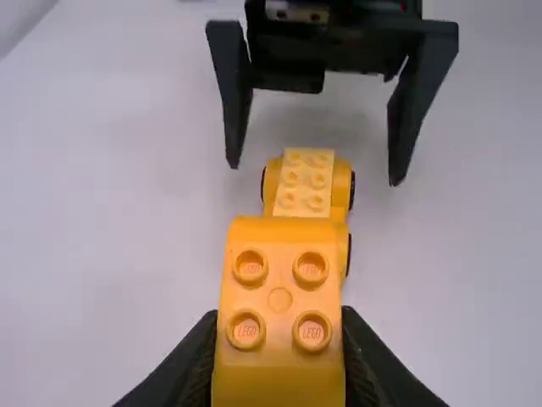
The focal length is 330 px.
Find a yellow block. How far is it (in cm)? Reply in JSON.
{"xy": [279, 334], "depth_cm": 8.2}
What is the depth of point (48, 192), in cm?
26.3
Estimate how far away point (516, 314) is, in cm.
18.5
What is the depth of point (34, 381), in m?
0.184
